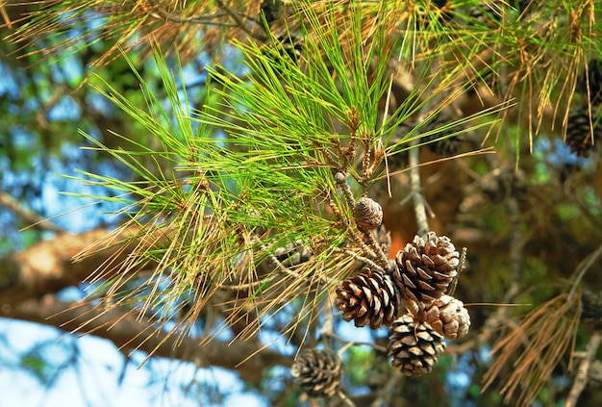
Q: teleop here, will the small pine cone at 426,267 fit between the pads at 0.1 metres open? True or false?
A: true
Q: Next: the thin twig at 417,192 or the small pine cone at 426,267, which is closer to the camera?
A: the small pine cone
